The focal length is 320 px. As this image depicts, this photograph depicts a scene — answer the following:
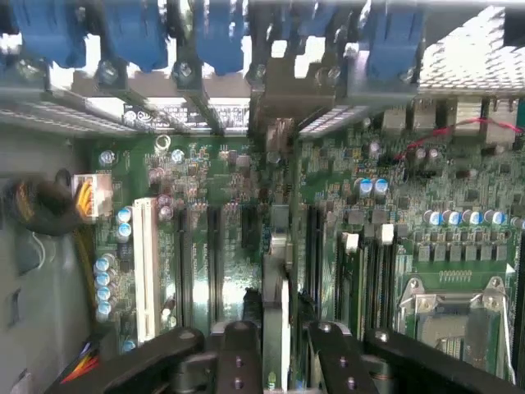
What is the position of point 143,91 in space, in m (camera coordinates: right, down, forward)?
(-0.034, -0.031, 0.092)

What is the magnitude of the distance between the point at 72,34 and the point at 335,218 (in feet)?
0.543

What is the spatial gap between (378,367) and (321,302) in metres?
0.114

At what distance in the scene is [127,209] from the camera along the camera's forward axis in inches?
7.55

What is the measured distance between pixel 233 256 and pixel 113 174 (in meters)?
0.088

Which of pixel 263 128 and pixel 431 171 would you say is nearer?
pixel 263 128

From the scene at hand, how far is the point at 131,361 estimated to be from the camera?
84 mm

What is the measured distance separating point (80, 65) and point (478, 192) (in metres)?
0.226

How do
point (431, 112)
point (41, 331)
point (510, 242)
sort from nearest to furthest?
point (41, 331) < point (431, 112) < point (510, 242)

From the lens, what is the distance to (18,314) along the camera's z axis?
143 mm

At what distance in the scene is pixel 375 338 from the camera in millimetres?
99

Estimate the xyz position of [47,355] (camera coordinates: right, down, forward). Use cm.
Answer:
(-10.9, 7.9, 16.3)

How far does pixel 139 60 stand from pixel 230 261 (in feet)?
0.475

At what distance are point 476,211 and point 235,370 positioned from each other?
0.613 ft

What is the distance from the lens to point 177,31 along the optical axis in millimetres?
80

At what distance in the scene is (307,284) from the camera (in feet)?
0.671

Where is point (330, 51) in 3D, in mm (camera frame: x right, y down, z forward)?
(19, -40, 86)

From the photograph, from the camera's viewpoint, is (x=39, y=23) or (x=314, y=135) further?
(x=314, y=135)

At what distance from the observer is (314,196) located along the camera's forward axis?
0.202 metres

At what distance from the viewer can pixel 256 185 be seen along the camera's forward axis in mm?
200

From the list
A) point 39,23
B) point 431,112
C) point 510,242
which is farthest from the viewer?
point 510,242

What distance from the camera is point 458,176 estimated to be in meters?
0.205

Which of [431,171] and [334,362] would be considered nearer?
[334,362]
